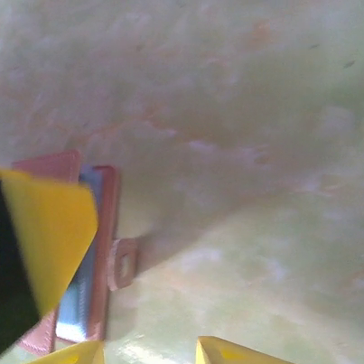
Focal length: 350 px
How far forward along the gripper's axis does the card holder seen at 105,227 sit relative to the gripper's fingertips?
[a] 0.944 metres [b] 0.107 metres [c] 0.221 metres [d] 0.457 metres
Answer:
[b]
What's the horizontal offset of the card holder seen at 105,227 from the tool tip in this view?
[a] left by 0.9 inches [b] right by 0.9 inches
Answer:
[a]
